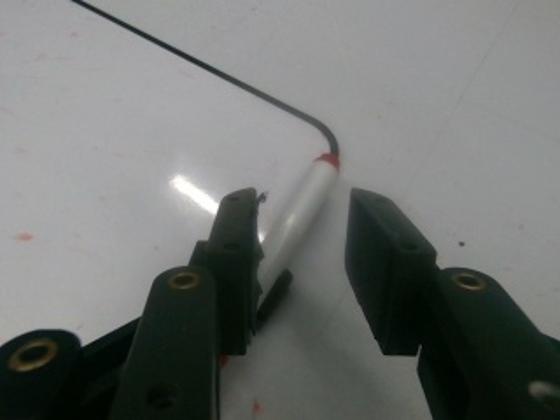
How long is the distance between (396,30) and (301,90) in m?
0.073

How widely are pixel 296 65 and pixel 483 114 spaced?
90mm

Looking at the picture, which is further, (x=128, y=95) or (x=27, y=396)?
(x=128, y=95)

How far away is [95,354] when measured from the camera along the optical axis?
0.200 feet

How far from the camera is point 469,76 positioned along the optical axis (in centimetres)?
19.0

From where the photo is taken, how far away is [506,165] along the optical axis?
161mm

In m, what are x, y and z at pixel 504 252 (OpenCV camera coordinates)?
(0.082, 0.016, 0.139)

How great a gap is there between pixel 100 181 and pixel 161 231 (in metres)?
0.033

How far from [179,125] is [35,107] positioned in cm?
6.2

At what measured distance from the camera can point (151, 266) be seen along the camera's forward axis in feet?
0.413

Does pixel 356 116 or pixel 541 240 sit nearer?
pixel 541 240

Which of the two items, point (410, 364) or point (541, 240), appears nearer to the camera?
point (410, 364)

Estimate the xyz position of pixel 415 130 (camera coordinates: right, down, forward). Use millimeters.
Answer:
(60, -35, 169)

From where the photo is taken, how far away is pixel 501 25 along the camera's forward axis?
0.215m

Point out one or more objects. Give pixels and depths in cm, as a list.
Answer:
- marker [300, 210]: 13.8 cm

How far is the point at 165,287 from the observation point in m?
0.068

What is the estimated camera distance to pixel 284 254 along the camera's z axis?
0.418ft

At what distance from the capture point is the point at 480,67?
194mm
